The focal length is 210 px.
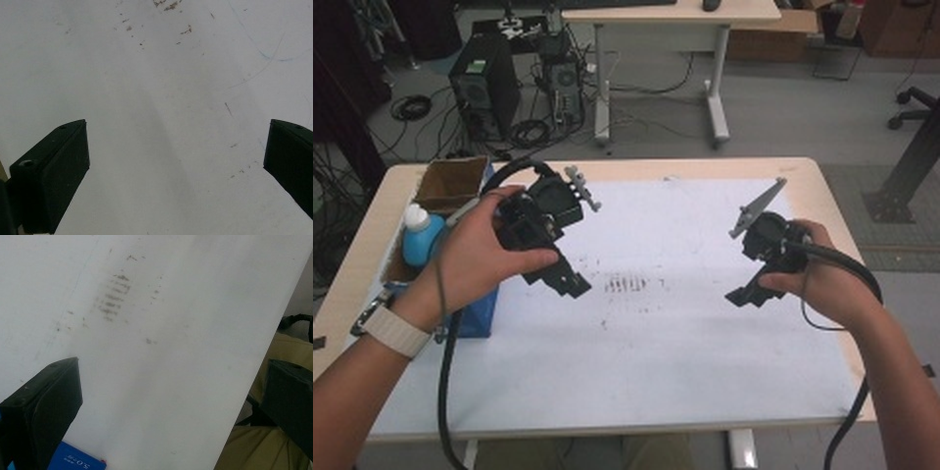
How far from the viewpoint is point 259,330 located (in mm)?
314

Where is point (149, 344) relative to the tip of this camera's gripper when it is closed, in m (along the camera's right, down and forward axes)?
(-0.016, -0.018, 0.199)

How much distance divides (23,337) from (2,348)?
1.45 inches

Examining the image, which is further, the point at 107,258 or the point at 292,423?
the point at 107,258

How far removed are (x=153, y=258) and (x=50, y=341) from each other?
0.198m

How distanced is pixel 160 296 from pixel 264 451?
0.376 metres

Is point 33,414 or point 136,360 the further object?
point 136,360

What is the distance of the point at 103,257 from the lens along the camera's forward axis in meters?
0.321

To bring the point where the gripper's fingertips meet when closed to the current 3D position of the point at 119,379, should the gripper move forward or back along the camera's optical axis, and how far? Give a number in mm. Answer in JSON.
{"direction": "forward", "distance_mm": 196}

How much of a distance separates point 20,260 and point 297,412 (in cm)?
39.4

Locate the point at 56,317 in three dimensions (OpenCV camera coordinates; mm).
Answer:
(-152, -52, 315)

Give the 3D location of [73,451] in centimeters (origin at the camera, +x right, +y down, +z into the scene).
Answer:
(-11.6, 13.9, 29.2)

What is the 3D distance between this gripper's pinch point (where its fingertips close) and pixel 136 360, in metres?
0.201

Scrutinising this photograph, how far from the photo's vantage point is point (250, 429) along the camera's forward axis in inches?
18.91

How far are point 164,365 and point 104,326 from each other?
0.351 ft

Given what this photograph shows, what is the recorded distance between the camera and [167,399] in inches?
12.11

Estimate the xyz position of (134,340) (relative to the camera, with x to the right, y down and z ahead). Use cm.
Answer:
(-3.3, -1.8, 31.3)

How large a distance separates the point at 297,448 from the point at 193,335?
34.5 cm

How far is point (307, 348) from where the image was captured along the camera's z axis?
0.427 m

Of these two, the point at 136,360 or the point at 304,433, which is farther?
the point at 136,360

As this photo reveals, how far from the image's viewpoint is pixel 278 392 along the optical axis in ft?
0.282

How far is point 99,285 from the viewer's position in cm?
31.8

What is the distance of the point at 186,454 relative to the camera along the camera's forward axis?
30.3 cm

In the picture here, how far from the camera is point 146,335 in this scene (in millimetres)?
313

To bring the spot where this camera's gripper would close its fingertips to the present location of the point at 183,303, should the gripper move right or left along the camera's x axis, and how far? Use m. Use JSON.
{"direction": "right", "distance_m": 0.033}
